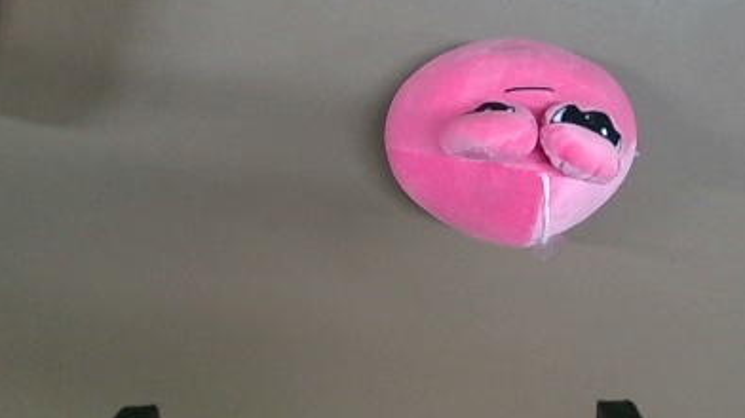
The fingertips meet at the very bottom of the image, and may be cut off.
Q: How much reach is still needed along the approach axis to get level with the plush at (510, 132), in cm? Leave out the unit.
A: 28.3
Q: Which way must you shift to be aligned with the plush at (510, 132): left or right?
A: right
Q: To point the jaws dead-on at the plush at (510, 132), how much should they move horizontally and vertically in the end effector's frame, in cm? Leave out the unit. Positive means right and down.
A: 6.2, -3.8
